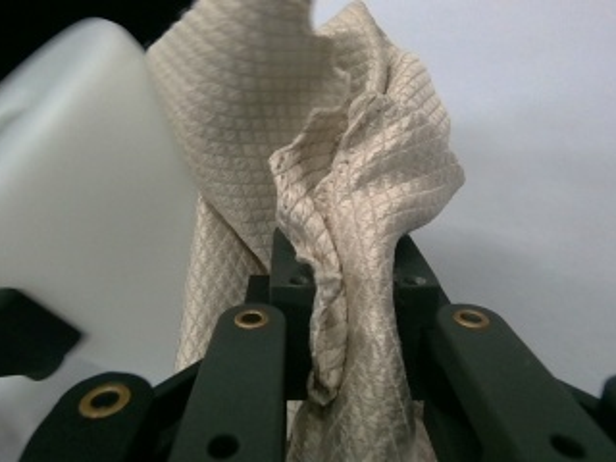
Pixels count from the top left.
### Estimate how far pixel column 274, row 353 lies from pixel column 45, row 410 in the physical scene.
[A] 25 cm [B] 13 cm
A

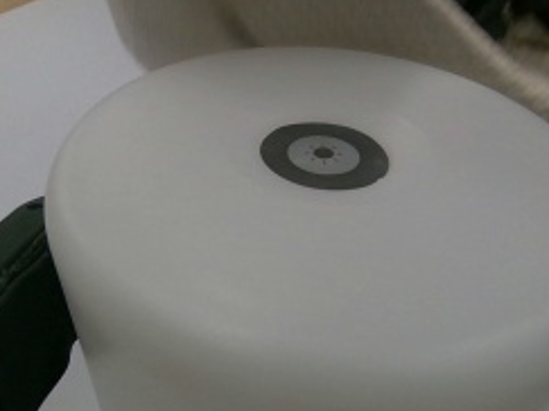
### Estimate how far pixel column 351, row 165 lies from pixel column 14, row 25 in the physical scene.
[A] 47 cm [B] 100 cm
A

